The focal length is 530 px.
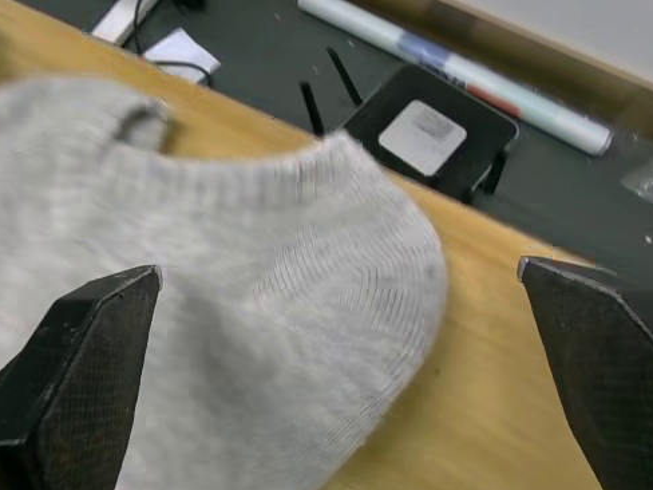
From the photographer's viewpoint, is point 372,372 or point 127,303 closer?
point 127,303

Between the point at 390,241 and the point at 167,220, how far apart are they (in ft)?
0.201

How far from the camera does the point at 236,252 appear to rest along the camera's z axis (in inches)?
5.51

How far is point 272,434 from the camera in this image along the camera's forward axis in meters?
0.121

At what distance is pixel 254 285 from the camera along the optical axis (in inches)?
5.34

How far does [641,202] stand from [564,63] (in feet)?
0.814

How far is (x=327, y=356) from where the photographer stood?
12.6 cm

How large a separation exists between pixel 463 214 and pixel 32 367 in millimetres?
115

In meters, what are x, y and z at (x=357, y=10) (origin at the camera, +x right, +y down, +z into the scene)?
(0.055, -0.408, 0.887)

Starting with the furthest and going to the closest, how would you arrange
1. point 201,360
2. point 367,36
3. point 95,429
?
point 367,36, point 201,360, point 95,429

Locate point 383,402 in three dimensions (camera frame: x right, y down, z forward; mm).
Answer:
(13, 36, 123)

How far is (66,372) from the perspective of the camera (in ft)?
0.210

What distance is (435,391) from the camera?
5.17 inches

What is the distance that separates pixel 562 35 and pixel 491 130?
17.9 cm

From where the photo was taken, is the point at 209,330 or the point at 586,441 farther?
the point at 209,330

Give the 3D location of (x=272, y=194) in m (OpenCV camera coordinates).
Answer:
(-0.015, -0.014, 0.143)

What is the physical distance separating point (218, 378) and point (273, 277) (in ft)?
0.096

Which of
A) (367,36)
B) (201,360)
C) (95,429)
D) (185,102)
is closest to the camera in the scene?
(95,429)

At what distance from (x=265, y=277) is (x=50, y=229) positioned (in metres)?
0.064

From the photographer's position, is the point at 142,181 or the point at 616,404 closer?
the point at 616,404

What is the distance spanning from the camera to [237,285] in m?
0.135

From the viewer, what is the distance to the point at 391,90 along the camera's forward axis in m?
0.854

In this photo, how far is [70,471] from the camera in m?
0.065
